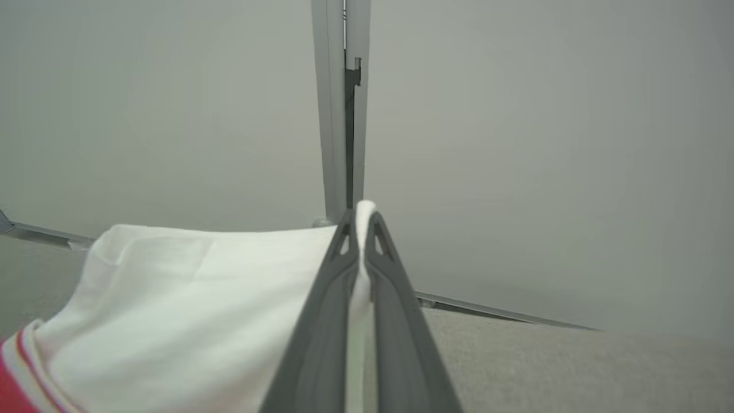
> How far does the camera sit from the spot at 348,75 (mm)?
361 mm
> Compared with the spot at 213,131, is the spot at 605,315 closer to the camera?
no
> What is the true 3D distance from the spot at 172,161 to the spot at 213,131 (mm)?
108 mm
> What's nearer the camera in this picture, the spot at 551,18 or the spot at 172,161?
the spot at 551,18
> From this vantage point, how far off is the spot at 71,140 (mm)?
468 mm
